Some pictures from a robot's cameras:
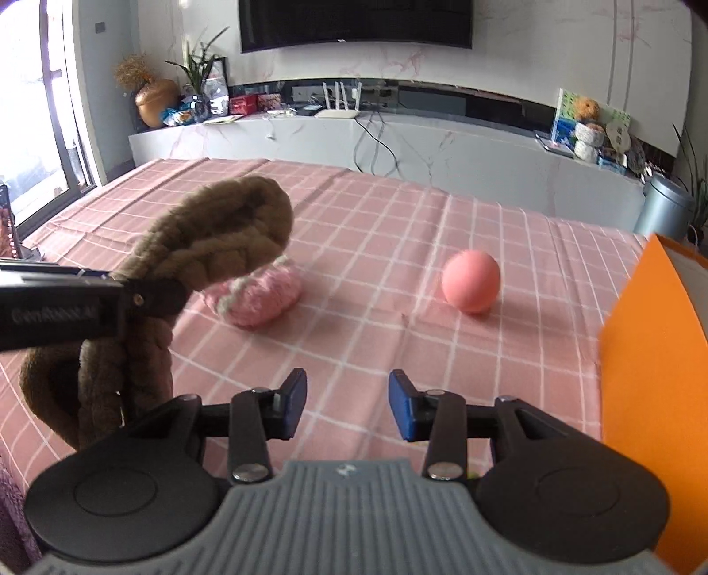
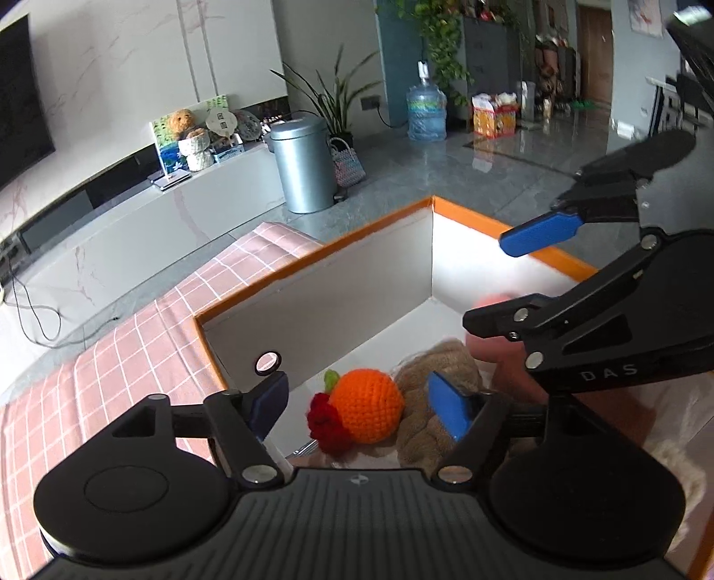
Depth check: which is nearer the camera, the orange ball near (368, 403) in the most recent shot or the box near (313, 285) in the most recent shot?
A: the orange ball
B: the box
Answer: A
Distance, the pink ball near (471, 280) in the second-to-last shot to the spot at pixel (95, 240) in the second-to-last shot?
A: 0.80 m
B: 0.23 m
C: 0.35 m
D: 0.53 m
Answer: D
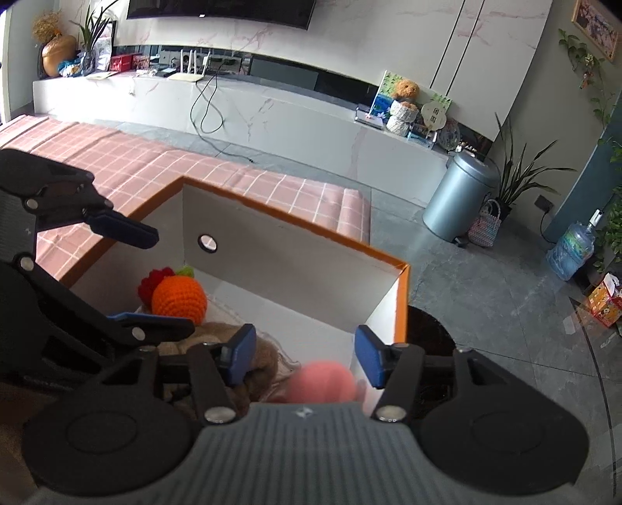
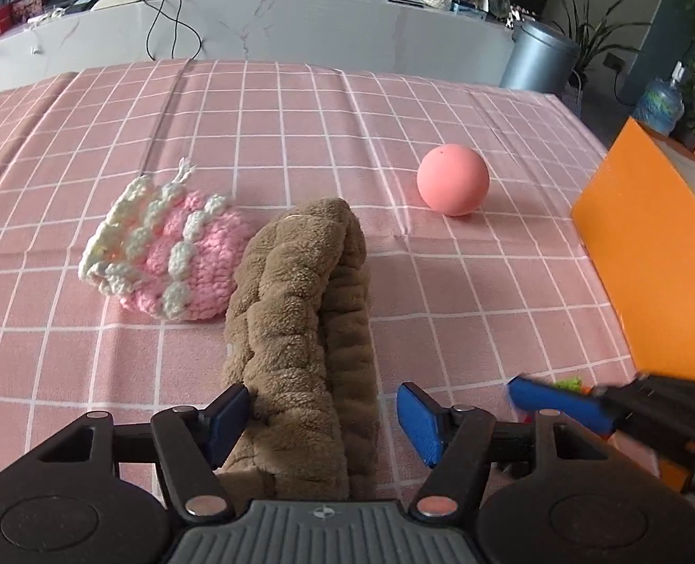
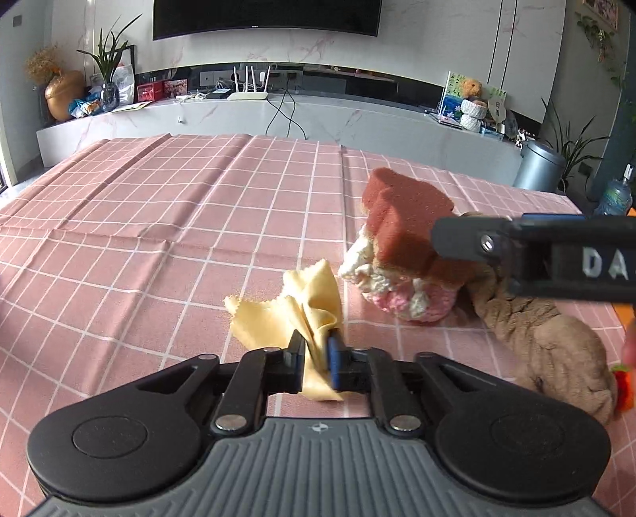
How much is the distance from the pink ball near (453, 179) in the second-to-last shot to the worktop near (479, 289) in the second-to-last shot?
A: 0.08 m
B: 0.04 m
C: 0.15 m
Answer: A
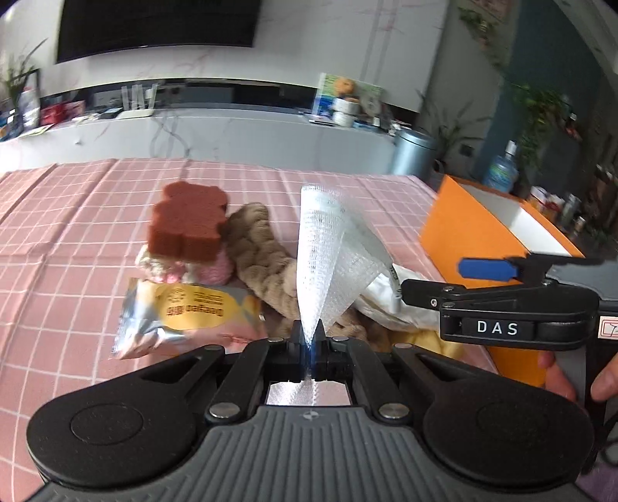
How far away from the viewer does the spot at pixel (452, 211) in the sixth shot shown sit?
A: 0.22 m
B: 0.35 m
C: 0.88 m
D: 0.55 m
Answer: B
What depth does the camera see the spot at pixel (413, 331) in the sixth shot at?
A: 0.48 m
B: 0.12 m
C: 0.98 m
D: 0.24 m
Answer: D
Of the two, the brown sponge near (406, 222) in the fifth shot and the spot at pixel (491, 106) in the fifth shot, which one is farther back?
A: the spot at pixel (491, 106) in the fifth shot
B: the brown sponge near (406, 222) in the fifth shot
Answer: A
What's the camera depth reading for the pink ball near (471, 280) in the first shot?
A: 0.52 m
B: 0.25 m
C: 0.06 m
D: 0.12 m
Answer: B
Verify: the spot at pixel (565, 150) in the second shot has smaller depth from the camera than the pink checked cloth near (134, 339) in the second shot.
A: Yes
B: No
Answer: B
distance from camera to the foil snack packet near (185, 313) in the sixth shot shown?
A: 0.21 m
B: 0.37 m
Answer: A
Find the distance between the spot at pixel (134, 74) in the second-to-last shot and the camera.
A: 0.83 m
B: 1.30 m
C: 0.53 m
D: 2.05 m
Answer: B
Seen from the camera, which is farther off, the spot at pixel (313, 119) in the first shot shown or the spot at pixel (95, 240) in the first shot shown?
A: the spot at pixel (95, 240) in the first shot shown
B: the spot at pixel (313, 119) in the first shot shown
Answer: B
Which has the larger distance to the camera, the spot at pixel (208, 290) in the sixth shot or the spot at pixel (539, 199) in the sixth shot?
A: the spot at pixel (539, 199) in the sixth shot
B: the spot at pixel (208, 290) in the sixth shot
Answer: A
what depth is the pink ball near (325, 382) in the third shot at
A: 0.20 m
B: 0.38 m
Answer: A
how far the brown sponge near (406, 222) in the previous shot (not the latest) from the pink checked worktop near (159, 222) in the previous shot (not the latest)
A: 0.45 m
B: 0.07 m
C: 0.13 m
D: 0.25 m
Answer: D
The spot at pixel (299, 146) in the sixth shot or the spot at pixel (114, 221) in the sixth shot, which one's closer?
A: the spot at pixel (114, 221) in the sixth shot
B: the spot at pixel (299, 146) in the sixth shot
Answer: A
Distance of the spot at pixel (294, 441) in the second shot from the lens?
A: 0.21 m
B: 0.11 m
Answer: A
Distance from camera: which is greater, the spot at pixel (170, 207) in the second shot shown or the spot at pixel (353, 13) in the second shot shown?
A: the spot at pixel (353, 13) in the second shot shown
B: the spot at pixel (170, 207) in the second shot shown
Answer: A
